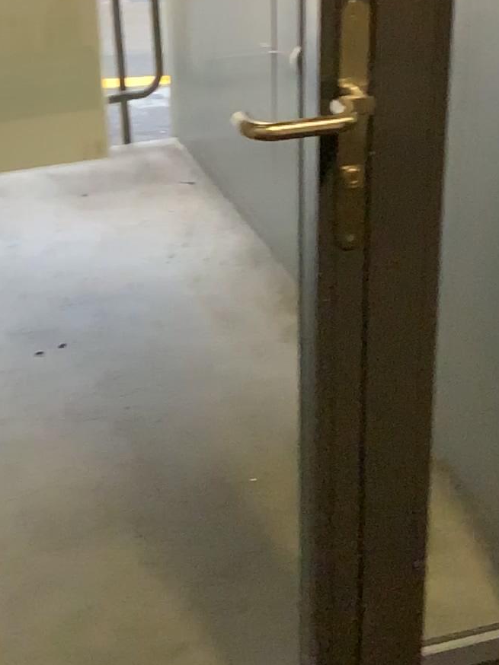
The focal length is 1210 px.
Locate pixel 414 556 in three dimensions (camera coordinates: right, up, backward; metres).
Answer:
(0.21, -0.29, -1.67)

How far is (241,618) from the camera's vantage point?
7.00ft

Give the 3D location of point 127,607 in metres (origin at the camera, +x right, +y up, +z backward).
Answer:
(-0.21, -0.47, -2.15)

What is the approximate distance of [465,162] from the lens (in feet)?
6.68

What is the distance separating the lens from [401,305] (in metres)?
1.45

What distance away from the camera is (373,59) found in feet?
4.18

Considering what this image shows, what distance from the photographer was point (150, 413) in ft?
8.67

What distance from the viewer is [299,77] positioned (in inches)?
69.4

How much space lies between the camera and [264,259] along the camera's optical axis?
319cm

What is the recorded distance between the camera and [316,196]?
135 centimetres

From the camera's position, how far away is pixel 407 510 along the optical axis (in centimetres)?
161

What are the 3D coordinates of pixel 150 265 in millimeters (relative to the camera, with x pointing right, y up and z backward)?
(-260, 177, -3204)
